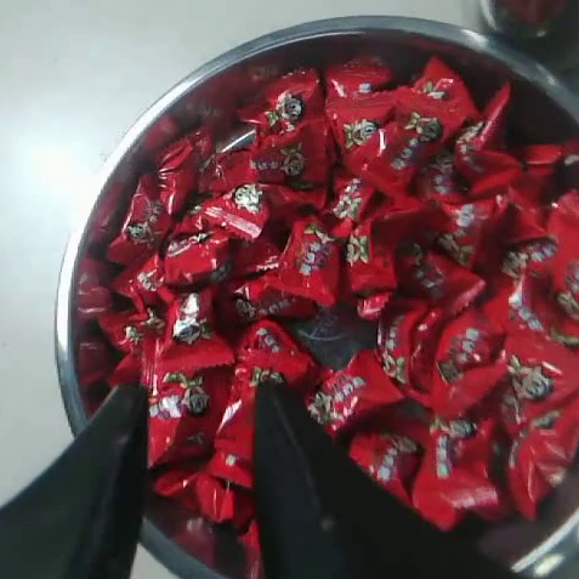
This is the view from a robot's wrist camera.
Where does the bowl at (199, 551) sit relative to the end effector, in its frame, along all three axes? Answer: left 0.0 cm, down 10.6 cm, forward 7.1 cm
